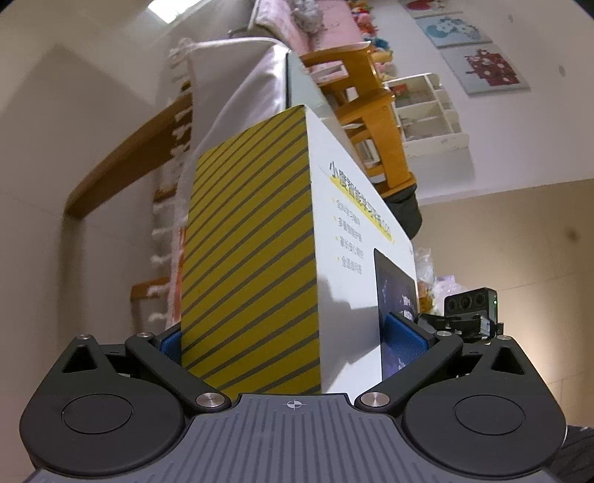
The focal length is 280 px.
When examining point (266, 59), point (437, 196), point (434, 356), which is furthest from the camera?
point (437, 196)

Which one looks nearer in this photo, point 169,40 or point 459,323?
point 459,323

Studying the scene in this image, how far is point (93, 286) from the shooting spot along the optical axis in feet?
2.19

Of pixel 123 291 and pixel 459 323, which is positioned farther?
pixel 123 291

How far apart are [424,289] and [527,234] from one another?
2.506 ft

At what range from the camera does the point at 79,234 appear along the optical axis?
641mm

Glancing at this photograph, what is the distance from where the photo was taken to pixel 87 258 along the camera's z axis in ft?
2.17

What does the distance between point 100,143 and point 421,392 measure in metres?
1.03

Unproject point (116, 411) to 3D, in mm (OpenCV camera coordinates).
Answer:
(-43, 38, 49)

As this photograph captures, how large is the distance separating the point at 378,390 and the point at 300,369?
2.7cm

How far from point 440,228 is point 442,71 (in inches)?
53.17

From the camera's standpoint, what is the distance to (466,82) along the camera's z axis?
1.47m

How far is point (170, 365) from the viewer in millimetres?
73

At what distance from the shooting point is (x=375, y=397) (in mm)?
62

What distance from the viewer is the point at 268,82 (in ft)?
0.88

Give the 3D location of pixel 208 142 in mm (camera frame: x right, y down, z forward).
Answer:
(-96, -125, 283)

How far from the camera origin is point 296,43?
63.73 inches
